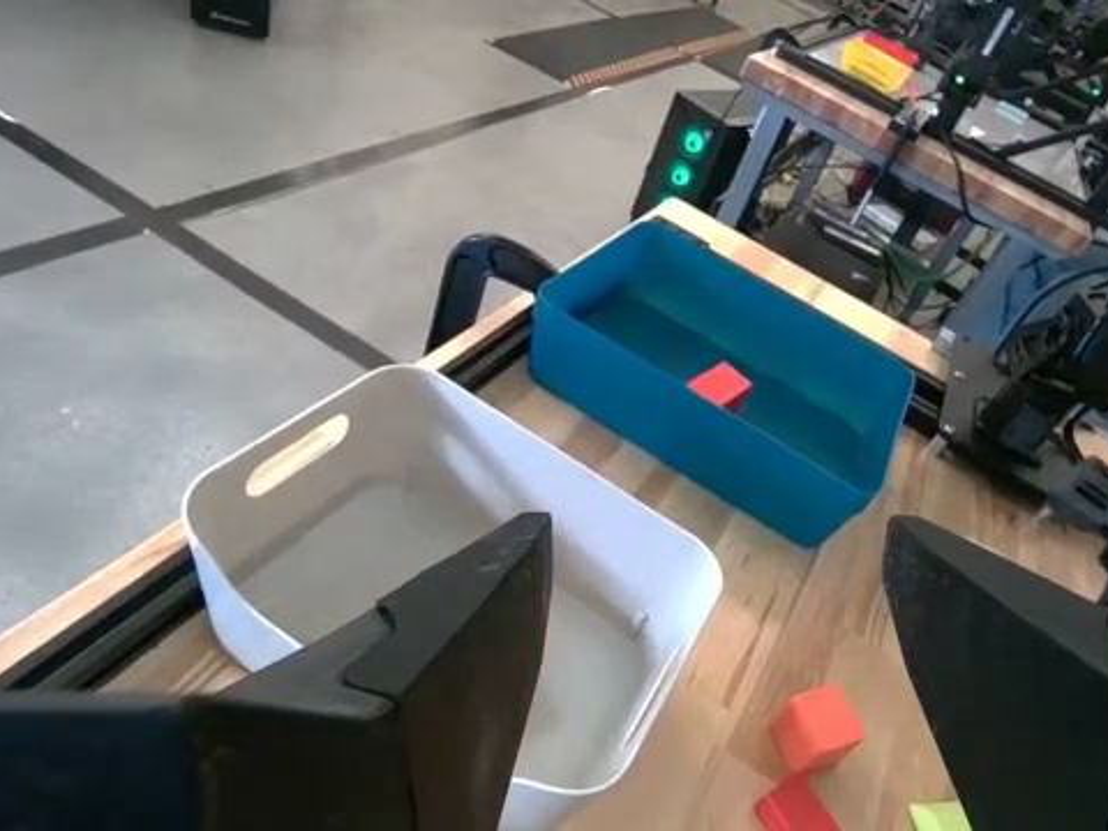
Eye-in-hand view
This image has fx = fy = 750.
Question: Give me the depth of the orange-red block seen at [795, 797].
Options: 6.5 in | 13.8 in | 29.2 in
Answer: 13.8 in

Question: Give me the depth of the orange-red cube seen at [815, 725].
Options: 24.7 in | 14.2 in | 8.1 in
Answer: 14.2 in

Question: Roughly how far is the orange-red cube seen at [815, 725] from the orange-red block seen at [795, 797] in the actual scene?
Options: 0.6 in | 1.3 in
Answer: 1.3 in

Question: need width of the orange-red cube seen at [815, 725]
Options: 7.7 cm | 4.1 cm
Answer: 4.1 cm

